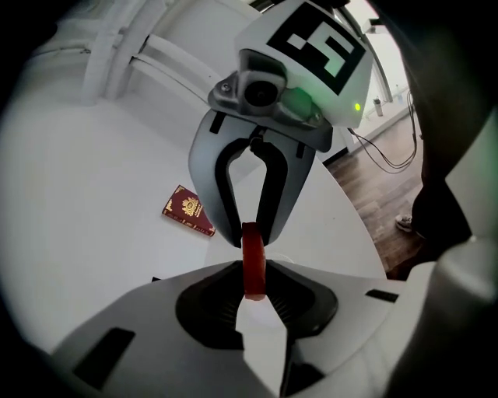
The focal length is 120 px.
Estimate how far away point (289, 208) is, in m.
0.109
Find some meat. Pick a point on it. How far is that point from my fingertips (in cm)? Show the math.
Where the fingertips would meet: pixel (258, 254), depth ≈ 11.0 cm
Meat: pixel (253, 260), depth ≈ 7.2 cm
Forward = object depth − fingertip depth = 7.2 − 11.0 = -3.8 cm
Right of the fingertips ≈ -0.6 cm
Down from the fingertips ≈ -1.4 cm
Total distance = √(forward² + right² + down²) = √((-3.8)² + (-0.6)² + (-1.4)²) = 4.1 cm
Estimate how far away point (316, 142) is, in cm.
9.3
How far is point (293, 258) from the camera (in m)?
0.224
